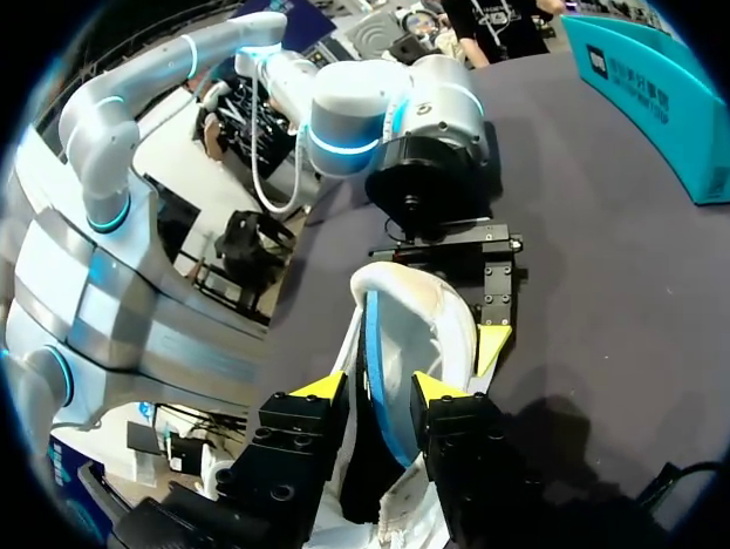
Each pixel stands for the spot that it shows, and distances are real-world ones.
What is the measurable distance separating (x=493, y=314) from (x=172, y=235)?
2.736 metres

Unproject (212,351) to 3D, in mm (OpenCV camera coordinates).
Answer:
(-418, 203, 556)

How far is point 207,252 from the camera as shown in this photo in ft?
8.061

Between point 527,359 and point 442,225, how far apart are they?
0.411ft

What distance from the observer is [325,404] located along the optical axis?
0.276ft

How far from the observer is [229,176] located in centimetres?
258.2

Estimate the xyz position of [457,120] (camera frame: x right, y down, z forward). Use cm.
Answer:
(8.2, -14.3, 18.3)

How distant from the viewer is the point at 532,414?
0.421 feet

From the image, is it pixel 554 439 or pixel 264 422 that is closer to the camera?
pixel 264 422

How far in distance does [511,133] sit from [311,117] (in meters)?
0.281

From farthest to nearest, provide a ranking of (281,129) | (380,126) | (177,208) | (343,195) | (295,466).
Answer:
(177,208) > (281,129) > (343,195) > (380,126) > (295,466)

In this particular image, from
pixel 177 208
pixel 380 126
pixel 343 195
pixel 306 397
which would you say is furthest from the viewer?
pixel 177 208

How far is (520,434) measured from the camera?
0.126 m

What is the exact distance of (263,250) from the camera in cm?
205.9

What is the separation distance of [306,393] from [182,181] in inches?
125.57

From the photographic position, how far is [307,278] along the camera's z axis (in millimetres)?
398

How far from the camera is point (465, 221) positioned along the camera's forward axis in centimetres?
17.1

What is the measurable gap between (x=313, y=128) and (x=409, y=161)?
0.212 metres

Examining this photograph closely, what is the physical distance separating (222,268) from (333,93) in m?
2.560

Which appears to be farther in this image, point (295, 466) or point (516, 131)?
point (516, 131)

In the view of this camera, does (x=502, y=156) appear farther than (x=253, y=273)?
No

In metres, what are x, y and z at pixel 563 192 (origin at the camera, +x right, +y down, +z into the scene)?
(0.205, -0.088, 0.186)

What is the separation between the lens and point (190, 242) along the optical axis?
229.6cm
